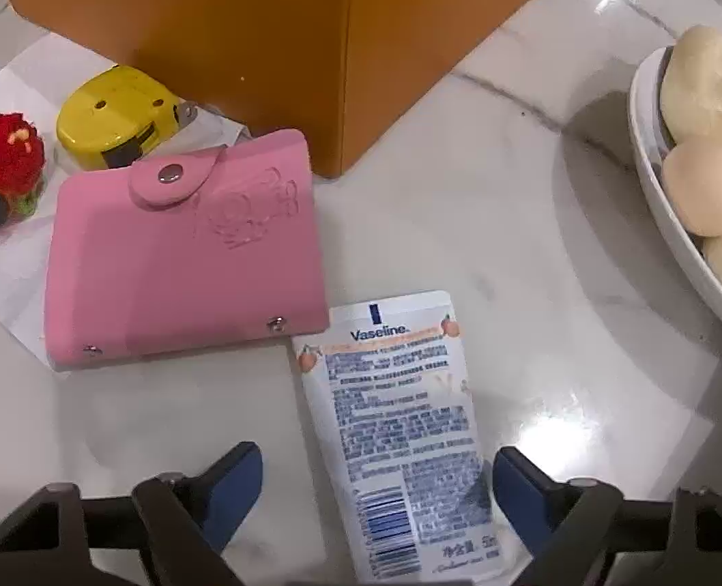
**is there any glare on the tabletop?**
yes, a bright spot at the lower right

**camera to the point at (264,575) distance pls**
144 mm

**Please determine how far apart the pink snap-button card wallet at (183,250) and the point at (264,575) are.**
109 mm

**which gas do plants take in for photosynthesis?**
carbon dioxide

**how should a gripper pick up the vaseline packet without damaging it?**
grip it gently by its sides, don't squeeze hard

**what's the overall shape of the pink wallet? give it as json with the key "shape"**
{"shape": "rounded rectangle"}

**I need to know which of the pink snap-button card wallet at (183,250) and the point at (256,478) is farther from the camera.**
The pink snap-button card wallet at (183,250)

